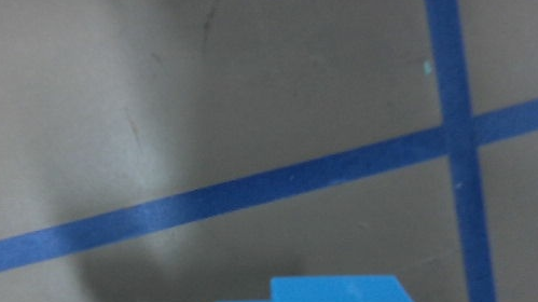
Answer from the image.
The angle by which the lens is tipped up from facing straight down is 9 deg.
